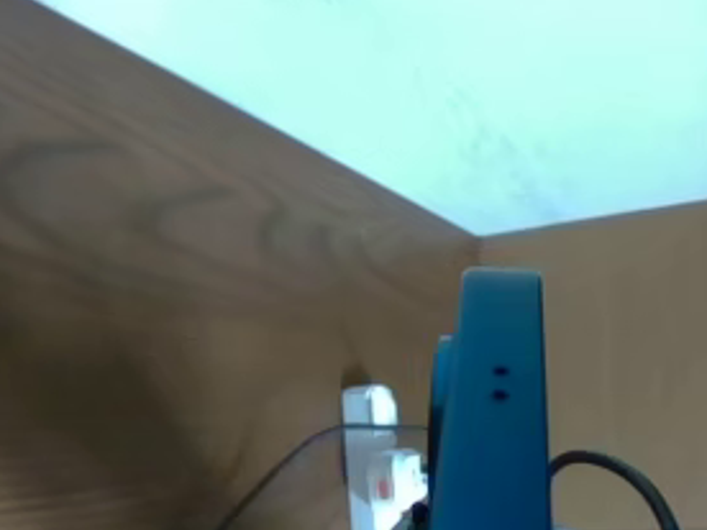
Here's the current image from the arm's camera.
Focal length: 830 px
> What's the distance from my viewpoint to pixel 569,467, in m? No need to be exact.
1.04 meters
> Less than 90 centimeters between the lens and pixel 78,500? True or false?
true
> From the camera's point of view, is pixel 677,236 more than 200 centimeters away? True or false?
false
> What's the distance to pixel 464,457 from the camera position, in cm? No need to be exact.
8 centimeters
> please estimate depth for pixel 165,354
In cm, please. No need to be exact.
54 centimeters
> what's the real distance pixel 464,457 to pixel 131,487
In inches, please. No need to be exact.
17 inches
